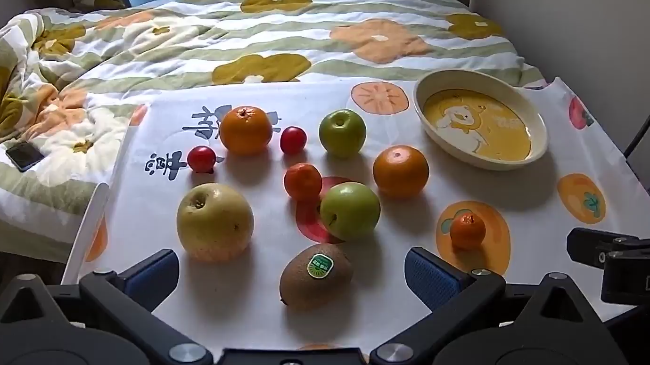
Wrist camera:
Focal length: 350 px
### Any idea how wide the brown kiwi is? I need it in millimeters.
Looks like 63mm.

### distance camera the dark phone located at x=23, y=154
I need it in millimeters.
718mm or so.

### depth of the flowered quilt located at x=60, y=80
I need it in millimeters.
Close to 921mm.

